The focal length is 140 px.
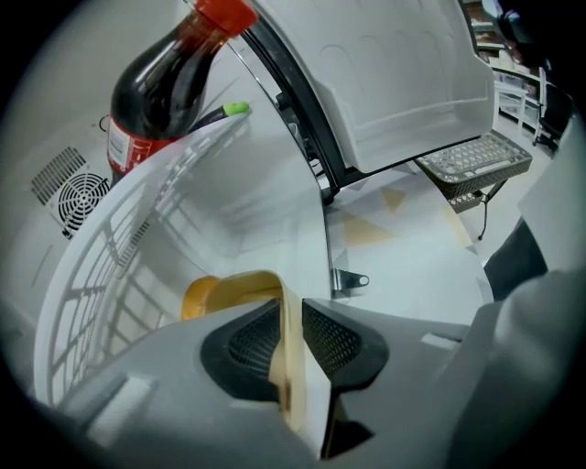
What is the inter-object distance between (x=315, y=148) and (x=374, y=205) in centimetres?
15.0

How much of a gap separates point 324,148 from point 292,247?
16.7 centimetres

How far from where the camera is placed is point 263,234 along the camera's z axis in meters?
0.260

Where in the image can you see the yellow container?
[229,288]

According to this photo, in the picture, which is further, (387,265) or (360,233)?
(360,233)

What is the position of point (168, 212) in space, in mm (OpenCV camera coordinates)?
(-213, -35, 189)

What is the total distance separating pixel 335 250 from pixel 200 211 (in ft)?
0.880

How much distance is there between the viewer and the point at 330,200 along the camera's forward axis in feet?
0.962

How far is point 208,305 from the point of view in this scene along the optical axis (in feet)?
0.493

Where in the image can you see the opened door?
[403,100]

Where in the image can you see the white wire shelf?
(120, 239)

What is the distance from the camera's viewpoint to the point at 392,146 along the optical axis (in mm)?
179

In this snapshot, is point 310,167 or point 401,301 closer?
point 401,301

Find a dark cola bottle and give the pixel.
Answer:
[161,92]

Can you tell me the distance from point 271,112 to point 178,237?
0.249 metres

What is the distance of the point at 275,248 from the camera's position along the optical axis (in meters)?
0.223

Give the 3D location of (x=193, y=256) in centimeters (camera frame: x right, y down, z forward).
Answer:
(-17.5, 4.1, 21.2)

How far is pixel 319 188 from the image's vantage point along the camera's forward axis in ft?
0.862

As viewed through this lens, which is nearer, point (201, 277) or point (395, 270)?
point (395, 270)

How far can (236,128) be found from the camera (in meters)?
0.175

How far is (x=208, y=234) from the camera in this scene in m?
0.249
